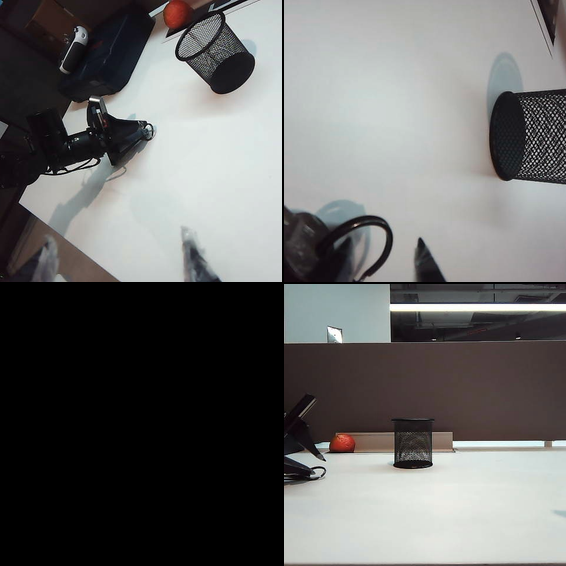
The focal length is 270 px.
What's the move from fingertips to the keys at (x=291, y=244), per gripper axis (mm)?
left: 32 mm, then up: 3 mm, then back: 0 mm
